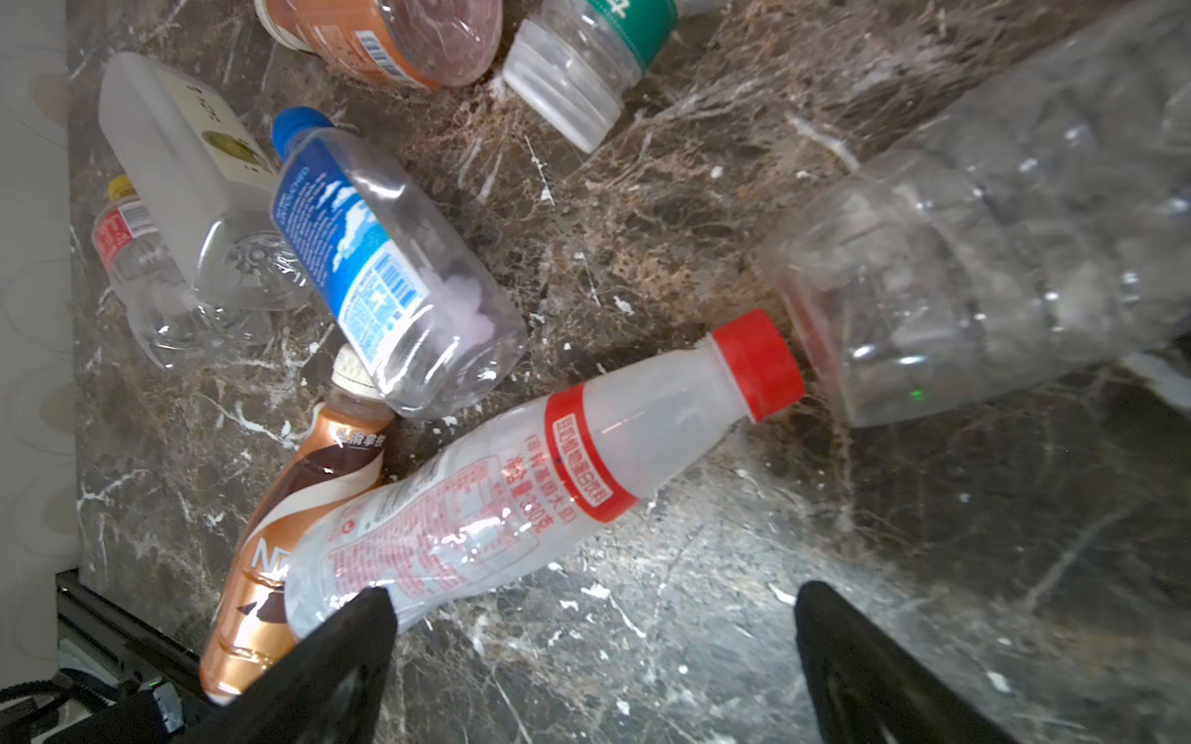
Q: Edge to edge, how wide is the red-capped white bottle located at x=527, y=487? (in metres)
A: approx. 0.047 metres
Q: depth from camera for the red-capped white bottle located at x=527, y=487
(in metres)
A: approx. 0.128 metres
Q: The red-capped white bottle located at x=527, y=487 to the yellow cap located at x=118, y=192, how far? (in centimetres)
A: approx. 36.5 centimetres
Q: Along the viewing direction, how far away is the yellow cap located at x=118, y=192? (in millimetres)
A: approx. 279 millimetres
